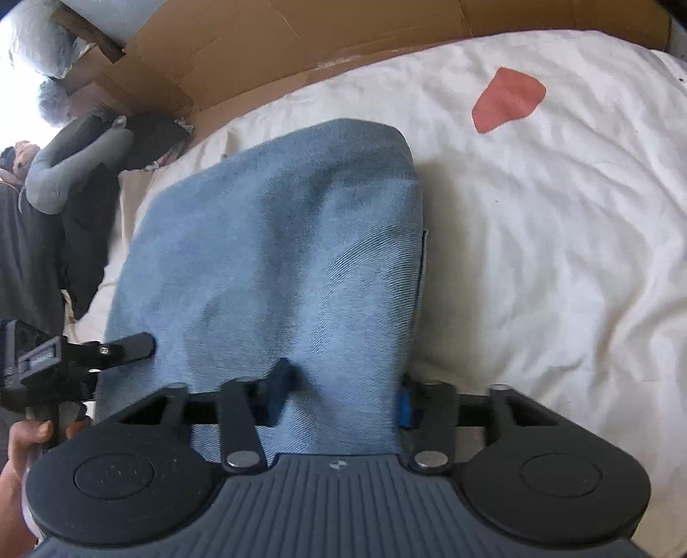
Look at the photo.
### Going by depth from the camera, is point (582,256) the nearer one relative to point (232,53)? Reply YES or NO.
YES

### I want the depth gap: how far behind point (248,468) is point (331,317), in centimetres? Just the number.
8.0

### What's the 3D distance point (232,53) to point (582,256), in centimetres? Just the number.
49.4

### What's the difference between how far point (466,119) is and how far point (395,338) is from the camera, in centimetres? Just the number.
7.7

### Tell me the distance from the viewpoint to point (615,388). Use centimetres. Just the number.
10.9

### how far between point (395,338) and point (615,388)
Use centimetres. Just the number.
11.5

